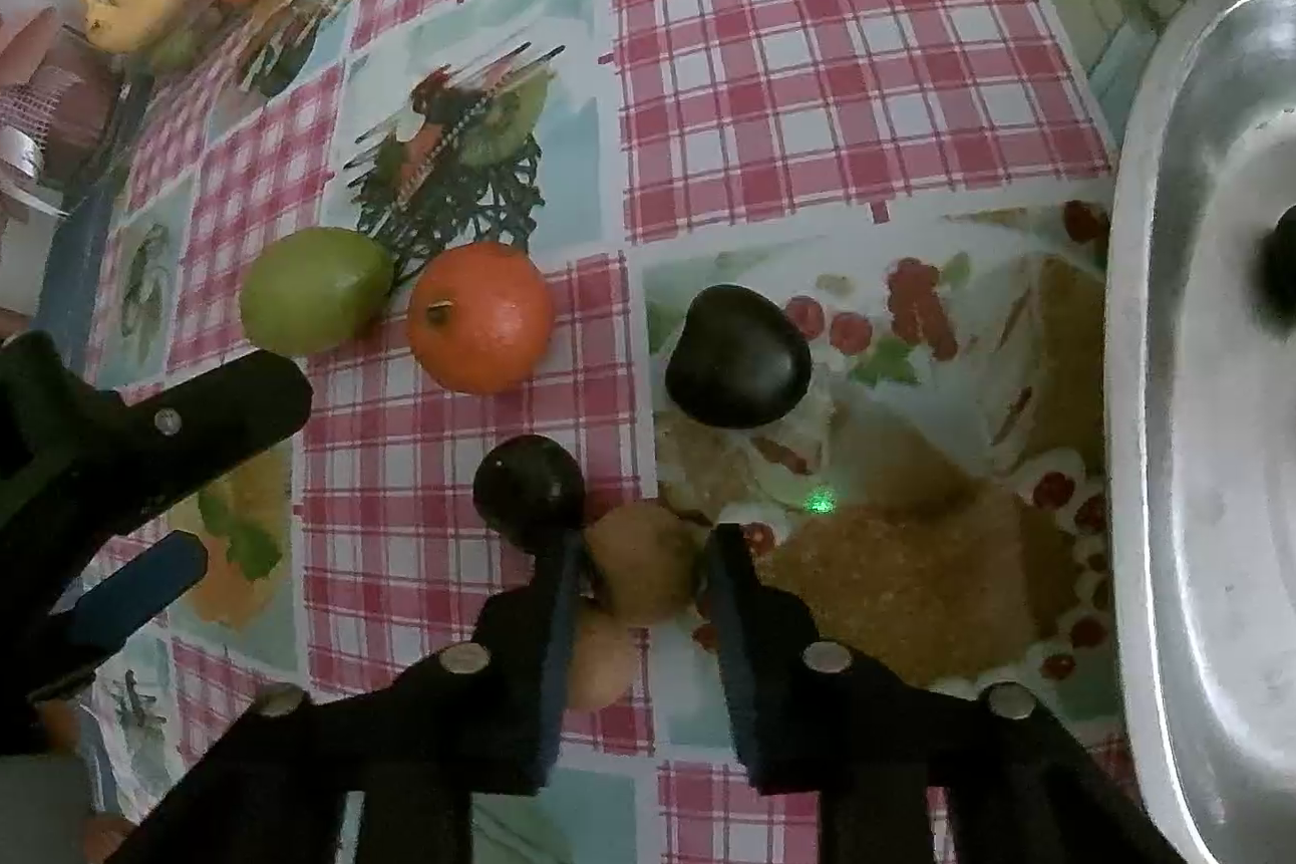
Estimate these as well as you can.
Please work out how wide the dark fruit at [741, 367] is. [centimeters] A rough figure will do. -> 3 cm.
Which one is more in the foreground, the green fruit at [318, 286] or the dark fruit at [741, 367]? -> The dark fruit.
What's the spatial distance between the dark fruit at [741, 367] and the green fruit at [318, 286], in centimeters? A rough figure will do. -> 12 cm.
